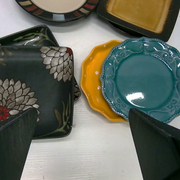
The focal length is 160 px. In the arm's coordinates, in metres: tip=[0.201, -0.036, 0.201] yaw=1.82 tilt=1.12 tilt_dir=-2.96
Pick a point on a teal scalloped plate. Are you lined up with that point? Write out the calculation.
Teal scalloped plate: pixel (146, 78)
Going straight down, the gripper lands at: (73, 119)
Error right in the image ≈ 0.170 m
Error up in the image ≈ 0.099 m
Image right, in the arm's axes = (cos(yaw), sin(yaw)) = (cos(1.82), sin(1.82)) = (-0.247, 0.969)
Image up, in the arm's axes = (-sin(yaw), cos(yaw)) = (-0.969, -0.247)
Move = error right × image right + error up × image up = 0.170 × (-0.247, 0.969) + 0.099 × (-0.969, -0.247) = (-0.138, 0.140) m
Goal = tip + move = (0.201, -0.036) + (-0.138, 0.140) = (0.063, 0.104) m
Length of the move = √((-0.138)² + 0.140²) = 0.197 m
Lined up (within 0.02 m)? 0.197 ≥ 0.02, so no
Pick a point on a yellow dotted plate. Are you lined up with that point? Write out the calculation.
Yellow dotted plate: pixel (92, 74)
Going straight down, the gripper lands at: (73, 119)
Error right in the image ≈ 0.042 m
Error up in the image ≈ 0.105 m
Image right, in the arm's axes = (cos(yaw), sin(yaw)) = (cos(1.82), sin(1.82)) = (-0.247, 0.969)
Image up, in the arm's axes = (-sin(yaw), cos(yaw)) = (-0.969, -0.247)
Move = error right × image right + error up × image up = 0.042 × (-0.247, 0.969) + 0.105 × (-0.969, -0.247) = (-0.112, 0.015) m
Goal = tip + move = (0.201, -0.036) + (-0.112, 0.015) = (0.089, -0.021) m
Length of the move = √((-0.112)² + 0.015²) = 0.113 m
Lined up (within 0.02 m)? 0.113 ≥ 0.02, so no
